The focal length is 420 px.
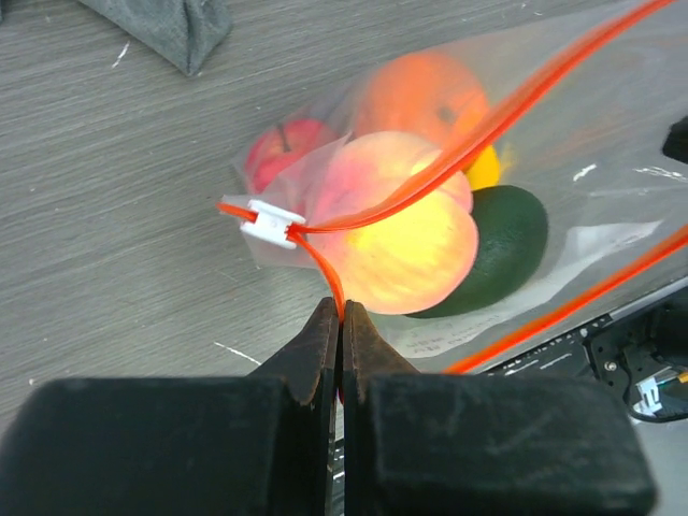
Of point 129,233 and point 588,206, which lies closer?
point 129,233

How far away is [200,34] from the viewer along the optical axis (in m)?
0.32

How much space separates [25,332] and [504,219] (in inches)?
14.09

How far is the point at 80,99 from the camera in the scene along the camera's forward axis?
1.080ft

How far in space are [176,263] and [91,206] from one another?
0.258 feet

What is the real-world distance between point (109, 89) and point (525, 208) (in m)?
0.32

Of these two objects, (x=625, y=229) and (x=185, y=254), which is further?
(x=625, y=229)

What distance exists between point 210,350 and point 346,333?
0.28m

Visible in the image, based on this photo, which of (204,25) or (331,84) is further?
(331,84)

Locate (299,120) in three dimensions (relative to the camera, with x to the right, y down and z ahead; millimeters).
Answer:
(-37, -116, 351)

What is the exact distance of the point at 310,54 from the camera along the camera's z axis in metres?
0.37

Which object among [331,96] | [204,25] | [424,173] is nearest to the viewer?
[424,173]

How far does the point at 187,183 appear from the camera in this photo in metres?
0.35

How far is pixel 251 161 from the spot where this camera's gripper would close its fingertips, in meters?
0.23

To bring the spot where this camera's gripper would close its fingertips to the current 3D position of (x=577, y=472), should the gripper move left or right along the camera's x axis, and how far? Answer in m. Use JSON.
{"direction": "right", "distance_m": 0.019}

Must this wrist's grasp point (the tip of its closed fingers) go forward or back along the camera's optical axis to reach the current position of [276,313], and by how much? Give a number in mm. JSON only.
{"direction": "forward", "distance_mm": 221}

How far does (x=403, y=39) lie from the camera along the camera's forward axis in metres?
0.39

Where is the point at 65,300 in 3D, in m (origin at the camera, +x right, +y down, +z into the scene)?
(-0.221, 0.032, 0.331)

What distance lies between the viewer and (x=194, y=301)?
0.35 metres

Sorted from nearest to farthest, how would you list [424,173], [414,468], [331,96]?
[414,468], [424,173], [331,96]

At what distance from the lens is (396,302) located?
178mm

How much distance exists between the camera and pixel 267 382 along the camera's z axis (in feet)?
0.12

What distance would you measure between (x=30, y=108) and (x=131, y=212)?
10.7 centimetres

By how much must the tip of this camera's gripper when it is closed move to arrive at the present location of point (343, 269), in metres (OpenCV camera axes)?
(0.002, -0.013, 0.024)

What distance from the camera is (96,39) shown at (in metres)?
0.33

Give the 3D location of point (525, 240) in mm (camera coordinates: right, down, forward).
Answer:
(97, -11, 226)

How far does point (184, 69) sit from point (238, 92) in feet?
0.15
